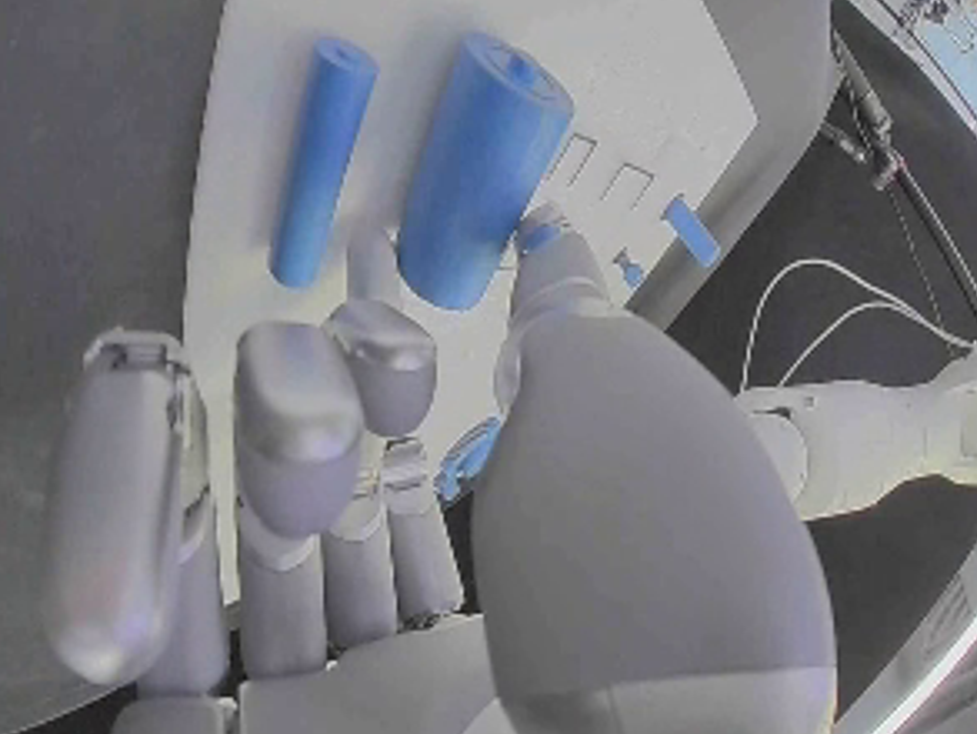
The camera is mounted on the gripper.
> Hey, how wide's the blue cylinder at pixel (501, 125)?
0.03 m
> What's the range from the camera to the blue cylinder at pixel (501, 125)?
0.10 m
